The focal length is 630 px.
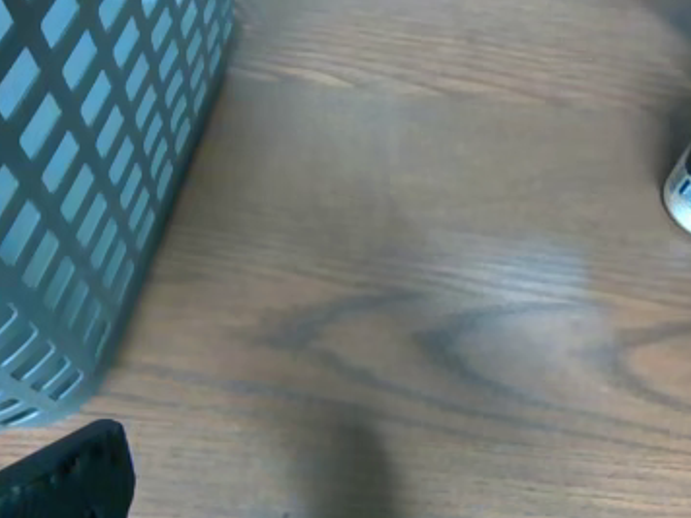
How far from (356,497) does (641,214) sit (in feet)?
0.936

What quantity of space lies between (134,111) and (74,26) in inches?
3.09

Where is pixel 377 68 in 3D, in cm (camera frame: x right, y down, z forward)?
(2.8, -15.8, 51.9)

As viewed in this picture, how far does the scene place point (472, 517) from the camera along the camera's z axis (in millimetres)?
356

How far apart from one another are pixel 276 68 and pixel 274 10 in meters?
0.070

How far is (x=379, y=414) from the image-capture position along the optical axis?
0.385 meters

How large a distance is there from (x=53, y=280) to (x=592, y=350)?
1.025 ft

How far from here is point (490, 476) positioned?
366mm

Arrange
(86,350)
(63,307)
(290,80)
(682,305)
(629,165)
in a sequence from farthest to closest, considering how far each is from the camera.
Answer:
(290,80)
(629,165)
(682,305)
(86,350)
(63,307)

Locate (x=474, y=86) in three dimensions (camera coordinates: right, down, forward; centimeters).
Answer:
(10.7, -14.3, 50.9)

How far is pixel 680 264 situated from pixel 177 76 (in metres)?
0.361

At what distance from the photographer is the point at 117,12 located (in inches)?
11.55

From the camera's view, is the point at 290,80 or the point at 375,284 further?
the point at 290,80

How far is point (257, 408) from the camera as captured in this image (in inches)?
15.32

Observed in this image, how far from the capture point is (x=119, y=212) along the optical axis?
346 millimetres

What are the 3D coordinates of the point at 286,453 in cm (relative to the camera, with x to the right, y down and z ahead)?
(-3.3, 11.2, 37.7)

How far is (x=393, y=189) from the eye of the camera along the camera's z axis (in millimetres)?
462

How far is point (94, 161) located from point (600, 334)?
317mm

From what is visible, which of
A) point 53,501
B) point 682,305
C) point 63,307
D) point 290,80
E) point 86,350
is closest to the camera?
point 53,501

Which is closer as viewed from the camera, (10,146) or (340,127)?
(10,146)

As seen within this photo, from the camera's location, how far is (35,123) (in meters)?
0.256

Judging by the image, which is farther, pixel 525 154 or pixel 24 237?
pixel 525 154

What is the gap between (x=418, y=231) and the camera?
1.457 ft
